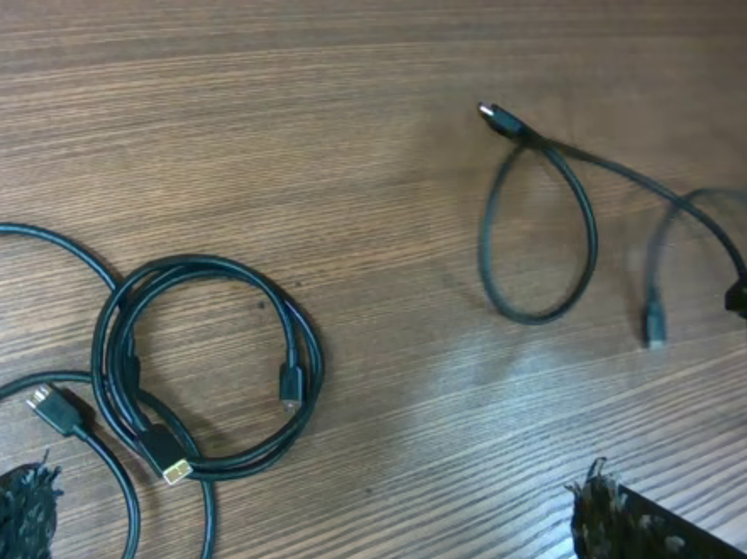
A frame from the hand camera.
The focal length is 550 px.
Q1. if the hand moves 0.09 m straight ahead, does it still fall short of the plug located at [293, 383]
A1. Yep.

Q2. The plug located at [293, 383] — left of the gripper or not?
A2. Yep.

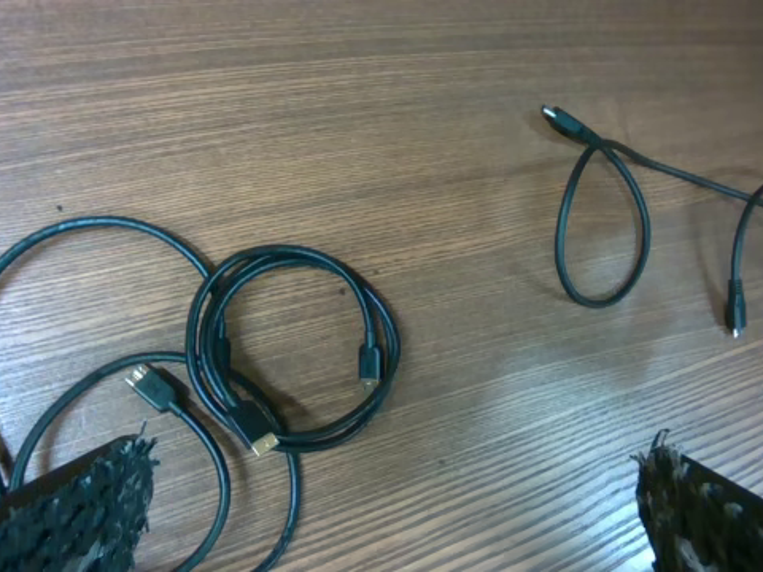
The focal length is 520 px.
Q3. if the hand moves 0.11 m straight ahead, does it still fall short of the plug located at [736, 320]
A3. Yep.

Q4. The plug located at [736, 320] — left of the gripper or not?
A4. Nope.

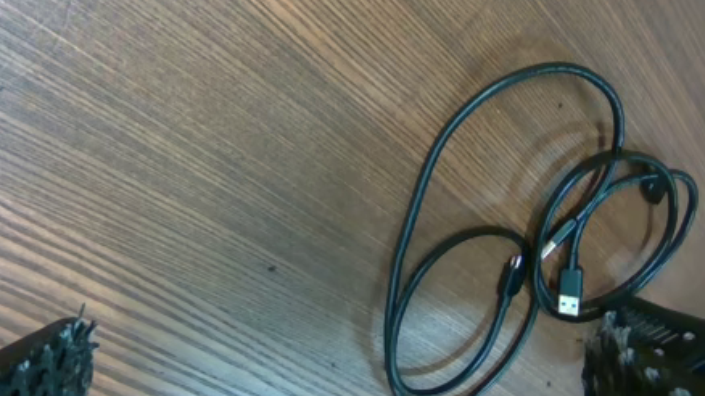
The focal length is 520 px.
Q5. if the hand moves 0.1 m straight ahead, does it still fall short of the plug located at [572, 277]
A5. Yep.

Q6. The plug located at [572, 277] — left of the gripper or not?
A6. Nope.

